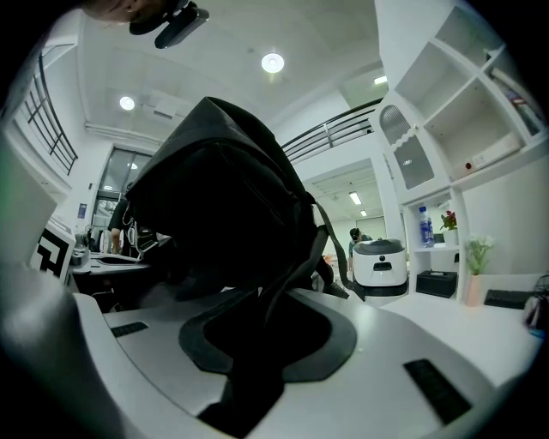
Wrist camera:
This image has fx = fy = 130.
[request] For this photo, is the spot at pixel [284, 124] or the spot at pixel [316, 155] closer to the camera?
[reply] The spot at pixel [316, 155]
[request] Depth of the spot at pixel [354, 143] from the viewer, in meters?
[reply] 1.89 m
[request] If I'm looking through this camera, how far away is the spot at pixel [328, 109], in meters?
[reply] 2.45 m
